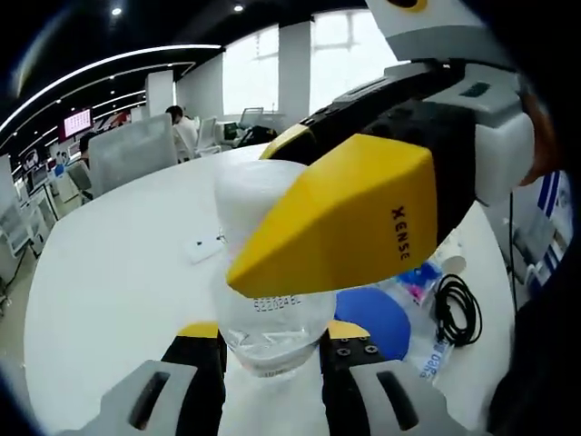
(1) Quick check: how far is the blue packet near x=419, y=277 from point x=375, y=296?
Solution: The distance is about 0.095 m.
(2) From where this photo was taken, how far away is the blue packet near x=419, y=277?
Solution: It's roughly 0.226 m from the lens.
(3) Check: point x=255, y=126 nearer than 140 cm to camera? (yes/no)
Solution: no
